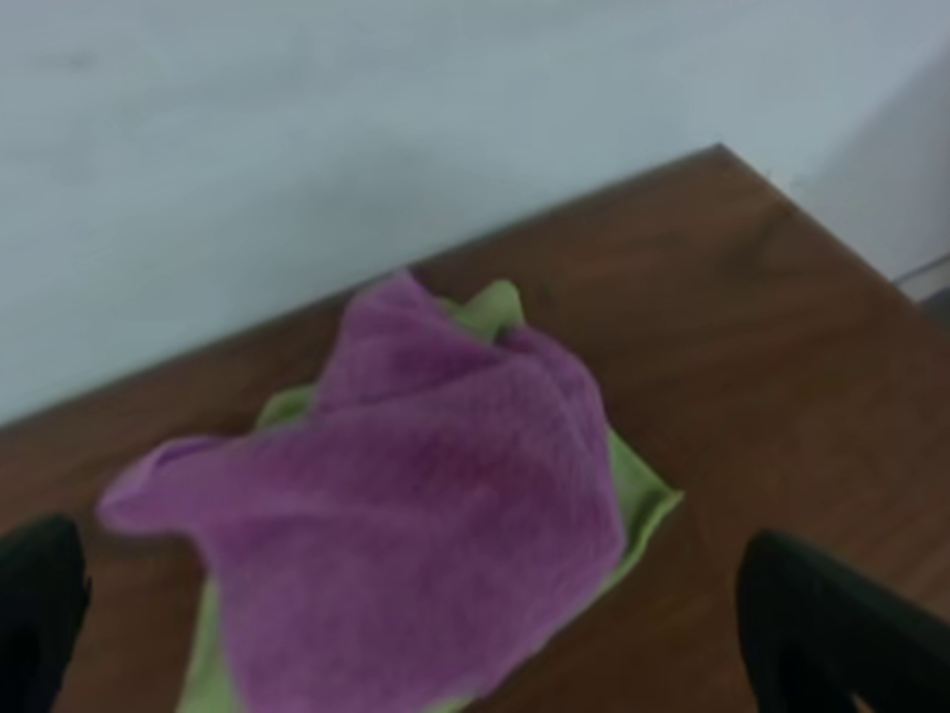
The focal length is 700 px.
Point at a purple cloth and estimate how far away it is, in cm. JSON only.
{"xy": [401, 523], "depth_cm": 28.8}
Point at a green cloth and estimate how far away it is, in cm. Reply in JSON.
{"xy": [491, 313], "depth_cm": 37.3}
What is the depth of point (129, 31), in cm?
28.4
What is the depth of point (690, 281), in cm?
41.3
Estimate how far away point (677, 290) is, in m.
0.409
